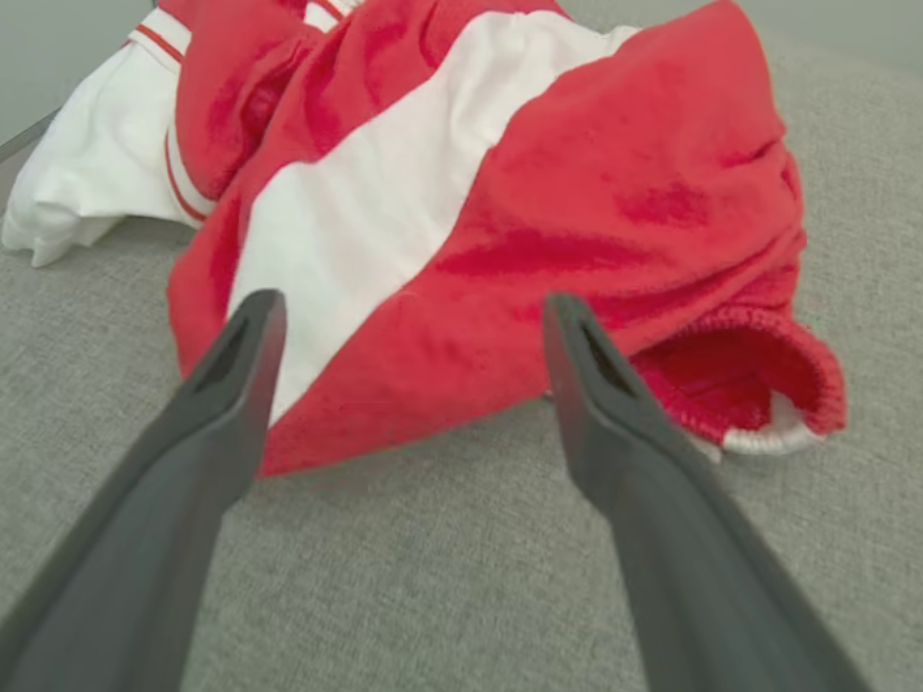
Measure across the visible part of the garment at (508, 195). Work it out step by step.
Physical span ≈ 24.3 cm
Opposite edges: (5, 212), (801, 186)
Span in pixels = √((801 - 5)² + (212 - 186)²) = 796 px
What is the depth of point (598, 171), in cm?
17.0
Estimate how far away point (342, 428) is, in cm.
13.5
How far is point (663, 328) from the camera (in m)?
0.15
